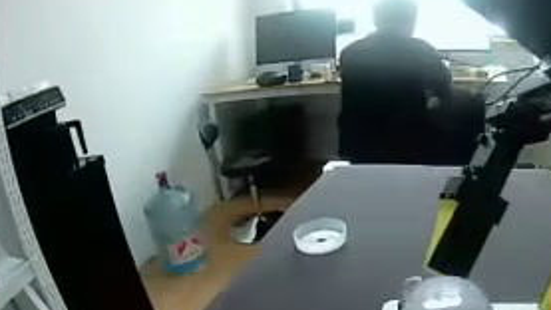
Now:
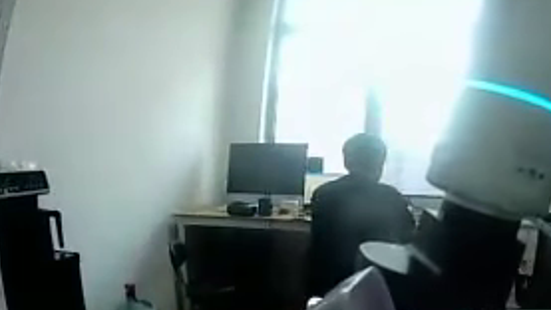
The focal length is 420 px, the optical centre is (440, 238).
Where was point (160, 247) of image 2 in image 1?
[190, 129]
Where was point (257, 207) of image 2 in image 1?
[287, 75]
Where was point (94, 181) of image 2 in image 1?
[113, 81]
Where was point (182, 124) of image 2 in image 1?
[200, 6]
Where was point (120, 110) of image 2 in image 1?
[131, 6]
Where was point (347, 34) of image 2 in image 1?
out of view
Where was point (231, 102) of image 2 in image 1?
out of view
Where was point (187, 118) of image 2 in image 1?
out of view
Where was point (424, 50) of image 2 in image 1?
out of view
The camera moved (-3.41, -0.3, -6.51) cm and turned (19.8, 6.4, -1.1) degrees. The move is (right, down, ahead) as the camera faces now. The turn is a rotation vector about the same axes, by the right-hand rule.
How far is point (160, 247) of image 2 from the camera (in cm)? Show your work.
In image 1: (190, 129)
Lens distortion: too large to triangulate
Estimated depth ≈ 204.6 cm
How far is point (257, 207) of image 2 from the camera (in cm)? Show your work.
In image 1: (287, 75)
Lens distortion: too large to triangulate
Estimated depth ≈ 222.0 cm
